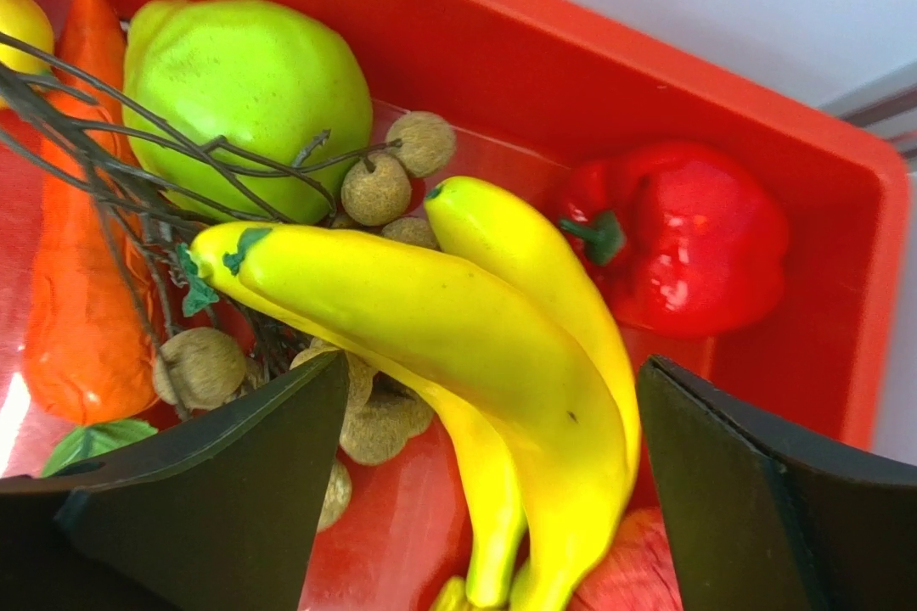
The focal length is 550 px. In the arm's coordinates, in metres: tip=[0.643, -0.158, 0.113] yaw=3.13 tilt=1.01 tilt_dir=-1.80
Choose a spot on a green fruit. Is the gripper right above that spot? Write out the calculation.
Green fruit: pixel (248, 89)
Going straight down, the gripper lands at: (488, 366)
Offset right in the picture ≈ -0.064 m
Offset up in the picture ≈ 0.075 m
Picture right, in the arm's axes = (cos(yaw), sin(yaw)) = (cos(3.13), sin(3.13)) = (-1.000, 0.012)
Picture up, in the arm's axes = (-sin(yaw), cos(yaw)) = (-0.012, -1.000)
Move = offset right * picture right + offset up * picture up = -0.064 * (-1.000, 0.012) + 0.075 * (-0.012, -1.000) = (0.063, -0.076) m
Target = tip + move = (0.643, -0.158) + (0.063, -0.076) = (0.706, -0.234) m
Distance to move = sqrt(0.063^2 + (-0.076)^2) = 0.099 m
Lined up (within 0.02 m)? 0.099 >= 0.02, so no
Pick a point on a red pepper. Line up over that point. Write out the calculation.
Red pepper: pixel (688, 242)
Going straight down, the gripper lands at: (488, 366)
Offset right in the picture ≈ 0.073 m
Offset up in the picture ≈ 0.040 m
Picture right, in the arm's axes = (cos(yaw), sin(yaw)) = (cos(3.13), sin(3.13)) = (-1.000, 0.012)
Picture up, in the arm's axes = (-sin(yaw), cos(yaw)) = (-0.012, -1.000)
Move = offset right * picture right + offset up * picture up = 0.073 * (-1.000, 0.012) + 0.040 * (-0.012, -1.000) = (-0.073, -0.039) m
Target = tip + move = (0.643, -0.158) + (-0.073, -0.039) = (0.570, -0.197) m
Distance to move = sqrt((-0.073)^2 + (-0.039)^2) = 0.083 m
Lined up before the move (within 0.02 m)? 0.083 >= 0.02, so no
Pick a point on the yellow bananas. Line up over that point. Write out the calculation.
Yellow bananas: pixel (464, 318)
Going straight down, the gripper lands at: (488, 366)
Offset right in the picture ≈ -0.012 m
Offset up in the picture ≈ 0.012 m
Picture right, in the arm's axes = (cos(yaw), sin(yaw)) = (cos(3.13), sin(3.13)) = (-1.000, 0.012)
Picture up, in the arm's axes = (-sin(yaw), cos(yaw)) = (-0.012, -1.000)
Move = offset right * picture right + offset up * picture up = -0.012 * (-1.000, 0.012) + 0.012 * (-0.012, -1.000) = (0.012, -0.012) m
Target = tip + move = (0.643, -0.158) + (0.012, -0.012) = (0.655, -0.170) m
Distance to move = sqrt(0.012^2 + (-0.012)^2) = 0.017 m
Lined up before the move (within 0.02 m)? 0.017 < 0.02, so yes
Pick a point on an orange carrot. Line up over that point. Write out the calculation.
Orange carrot: pixel (75, 293)
Going straight down, the gripper lands at: (488, 366)
Offset right in the picture ≈ -0.114 m
Offset up in the picture ≈ 0.023 m
Picture right, in the arm's axes = (cos(yaw), sin(yaw)) = (cos(3.13), sin(3.13)) = (-1.000, 0.012)
Picture up, in the arm's axes = (-sin(yaw), cos(yaw)) = (-0.012, -1.000)
Move = offset right * picture right + offset up * picture up = -0.114 * (-1.000, 0.012) + 0.023 * (-0.012, -1.000) = (0.114, -0.024) m
Target = tip + move = (0.643, -0.158) + (0.114, -0.024) = (0.757, -0.182) m
Distance to move = sqrt(0.114^2 + (-0.024)^2) = 0.116 m
Lined up before the move (within 0.02 m)? 0.116 >= 0.02, so no
